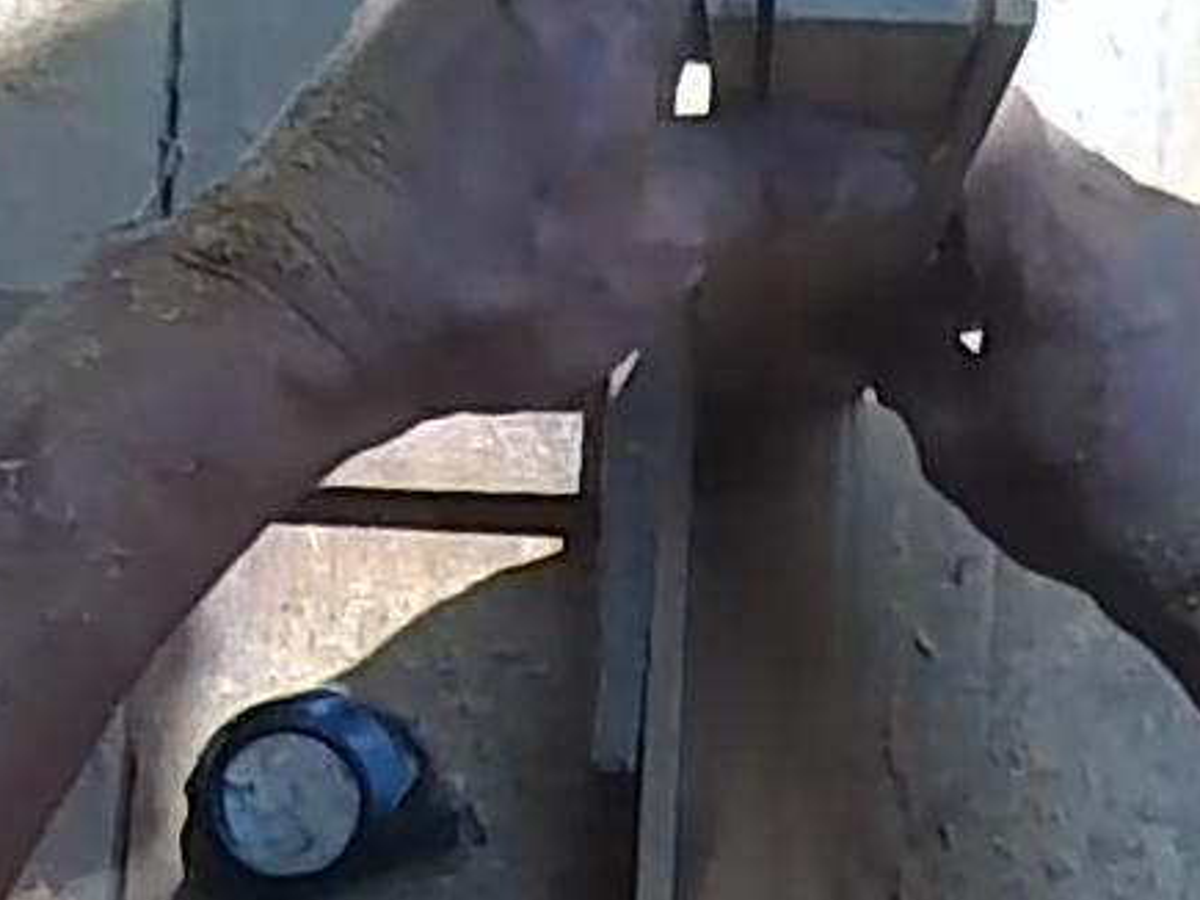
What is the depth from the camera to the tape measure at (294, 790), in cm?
50.1
